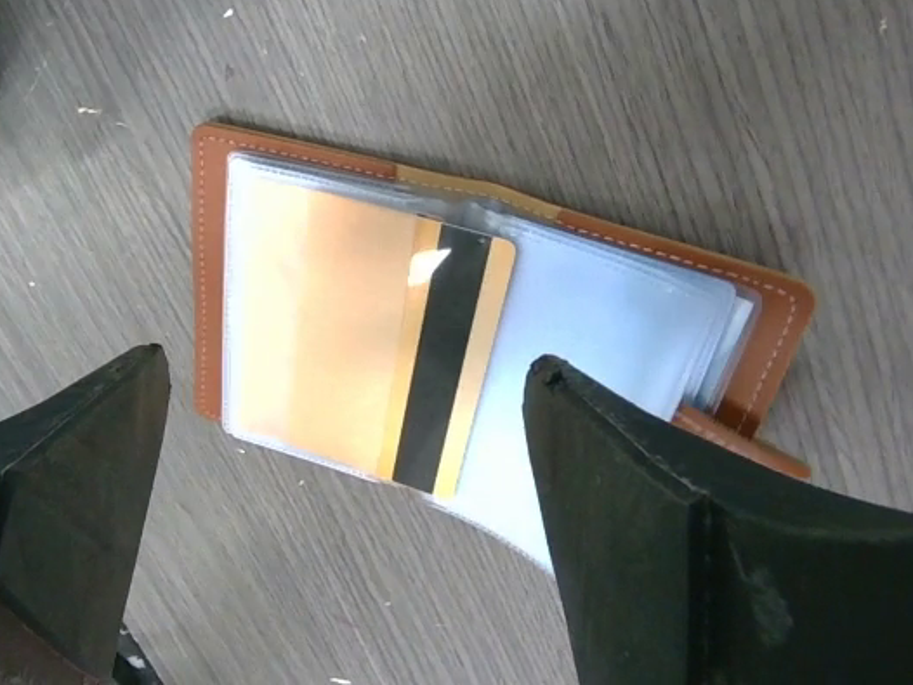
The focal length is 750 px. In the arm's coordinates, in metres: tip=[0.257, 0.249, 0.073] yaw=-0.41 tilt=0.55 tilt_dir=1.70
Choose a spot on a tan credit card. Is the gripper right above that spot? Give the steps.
Tan credit card: pixel (374, 285)
Going straight down, the gripper lands at: (402, 274)
Offset right in the picture ≈ -0.008 m
Offset up in the picture ≈ -0.005 m
Picture right, in the arm's axes = (cos(yaw), sin(yaw)) = (cos(-0.41), sin(-0.41)) = (0.917, -0.399)
Picture up, in the arm's axes = (-sin(yaw), cos(yaw)) = (0.399, 0.917)
Move = offset right × picture right + offset up × picture up = -0.008 × (0.917, -0.399) + (-0.005) × (0.399, 0.917) = (-0.009, -0.001) m
Target = tip + move = (0.257, 0.249) + (-0.009, -0.001) = (0.248, 0.248) m
Distance to move = √((-0.009)² + (-0.001)²) = 0.009 m
Lined up (within 0.02 m)? 0.009 < 0.02, so yes
